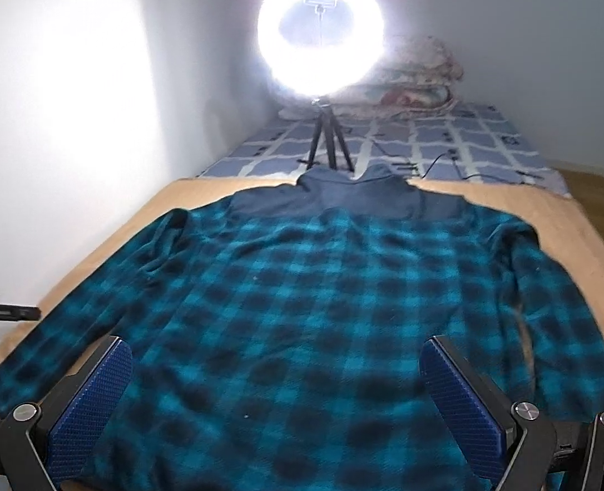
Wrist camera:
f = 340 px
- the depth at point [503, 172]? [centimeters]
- The depth is 70.8 cm.
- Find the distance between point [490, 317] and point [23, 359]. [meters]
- ~0.589 m
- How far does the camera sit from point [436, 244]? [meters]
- Somewhere near 0.476 m.
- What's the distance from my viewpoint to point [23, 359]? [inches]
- It's roughly 12.7 in from the lens.
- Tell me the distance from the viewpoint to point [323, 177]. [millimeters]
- It's roughly 667 mm from the lens.
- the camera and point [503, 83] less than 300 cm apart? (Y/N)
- Y.
